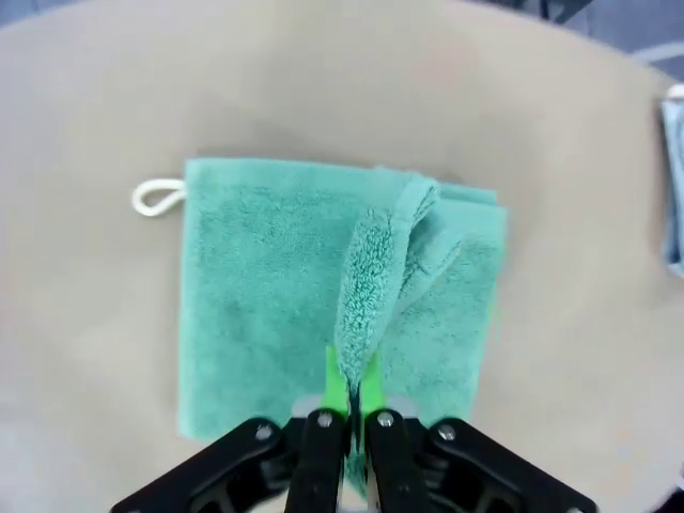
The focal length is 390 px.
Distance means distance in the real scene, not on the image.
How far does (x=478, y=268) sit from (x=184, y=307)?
15.9 cm

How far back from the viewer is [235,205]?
0.193 meters

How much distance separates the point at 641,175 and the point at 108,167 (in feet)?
1.308

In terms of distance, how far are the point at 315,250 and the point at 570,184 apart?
19.0cm

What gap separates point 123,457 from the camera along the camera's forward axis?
0.231 m

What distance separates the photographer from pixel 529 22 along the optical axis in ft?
0.713

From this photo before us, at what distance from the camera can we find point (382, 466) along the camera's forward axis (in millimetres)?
84

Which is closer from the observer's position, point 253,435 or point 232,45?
point 253,435

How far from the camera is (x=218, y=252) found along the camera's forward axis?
0.650ft

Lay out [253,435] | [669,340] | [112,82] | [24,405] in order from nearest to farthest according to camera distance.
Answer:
[253,435] < [112,82] < [24,405] < [669,340]

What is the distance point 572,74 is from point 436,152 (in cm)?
13.6

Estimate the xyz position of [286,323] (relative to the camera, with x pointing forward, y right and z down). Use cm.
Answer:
(20.8, -3.1, 3.2)

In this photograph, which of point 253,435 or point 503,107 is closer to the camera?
point 253,435

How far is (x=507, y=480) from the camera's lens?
7.6 centimetres

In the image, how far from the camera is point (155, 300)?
0.215m

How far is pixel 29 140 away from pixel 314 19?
199 mm

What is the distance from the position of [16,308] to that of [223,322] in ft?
0.530

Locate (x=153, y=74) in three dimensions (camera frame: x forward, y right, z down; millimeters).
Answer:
(190, -113, -113)

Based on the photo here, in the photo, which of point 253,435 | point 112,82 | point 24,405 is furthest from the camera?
point 24,405

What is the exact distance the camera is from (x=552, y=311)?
26.1cm

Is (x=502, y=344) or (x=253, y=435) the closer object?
(x=253, y=435)

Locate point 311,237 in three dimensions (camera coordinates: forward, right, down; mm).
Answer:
(199, -17, -14)

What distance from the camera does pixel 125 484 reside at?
236 millimetres
